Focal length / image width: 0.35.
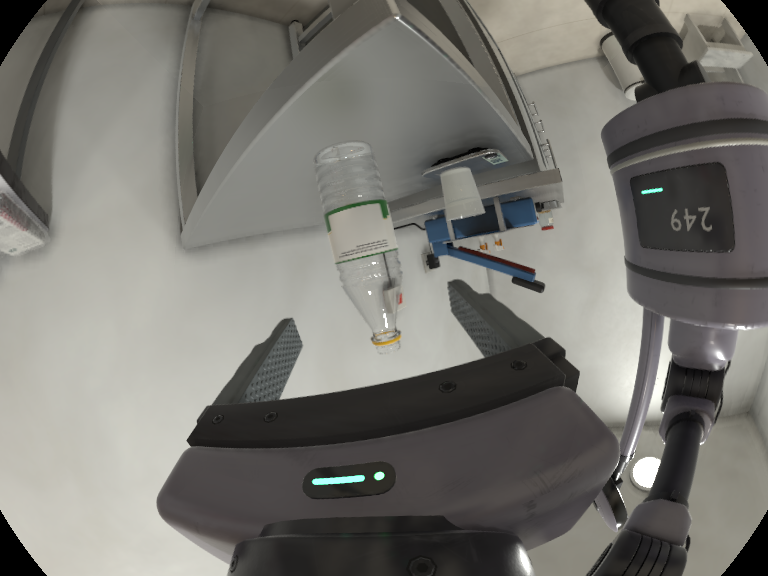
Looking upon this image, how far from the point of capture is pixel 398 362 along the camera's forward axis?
96.7 cm

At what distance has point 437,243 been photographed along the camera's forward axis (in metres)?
0.76

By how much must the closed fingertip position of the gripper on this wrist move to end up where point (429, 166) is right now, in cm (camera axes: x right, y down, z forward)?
(7.8, -20.4, 19.0)

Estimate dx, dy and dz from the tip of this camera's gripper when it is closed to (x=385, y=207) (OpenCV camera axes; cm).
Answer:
(1.0, -9.5, 5.9)

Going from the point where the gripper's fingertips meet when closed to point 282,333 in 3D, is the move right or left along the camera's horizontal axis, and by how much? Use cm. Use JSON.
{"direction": "left", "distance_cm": 5.5}

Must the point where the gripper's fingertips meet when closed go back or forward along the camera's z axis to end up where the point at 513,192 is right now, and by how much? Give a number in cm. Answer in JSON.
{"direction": "forward", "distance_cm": 29.4}

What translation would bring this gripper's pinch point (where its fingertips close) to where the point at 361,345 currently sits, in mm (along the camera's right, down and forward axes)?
(-63, 163, 649)

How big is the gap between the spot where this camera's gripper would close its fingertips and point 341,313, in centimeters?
61.3

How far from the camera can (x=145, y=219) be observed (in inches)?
15.15

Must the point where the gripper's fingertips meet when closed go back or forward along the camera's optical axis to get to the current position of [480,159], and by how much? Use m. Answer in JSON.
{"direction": "forward", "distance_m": 0.127}

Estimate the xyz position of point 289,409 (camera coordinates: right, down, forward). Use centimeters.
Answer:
(-2.7, 3.5, 6.8)

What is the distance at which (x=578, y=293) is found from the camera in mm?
1402

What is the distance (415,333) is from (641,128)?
3.234 ft

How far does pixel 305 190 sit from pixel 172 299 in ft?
1.22

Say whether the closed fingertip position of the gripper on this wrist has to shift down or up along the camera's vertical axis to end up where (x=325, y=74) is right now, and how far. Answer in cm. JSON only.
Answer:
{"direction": "up", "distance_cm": 14.1}

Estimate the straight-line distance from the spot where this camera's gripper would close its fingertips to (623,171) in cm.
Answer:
37.2

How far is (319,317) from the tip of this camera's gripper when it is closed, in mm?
567

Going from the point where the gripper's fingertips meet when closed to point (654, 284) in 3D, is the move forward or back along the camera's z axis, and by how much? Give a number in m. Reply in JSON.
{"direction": "forward", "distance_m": 0.028}

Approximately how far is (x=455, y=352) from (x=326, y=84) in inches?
52.97

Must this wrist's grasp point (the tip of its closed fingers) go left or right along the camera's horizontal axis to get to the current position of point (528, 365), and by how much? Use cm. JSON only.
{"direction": "right", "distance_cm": 4.7}
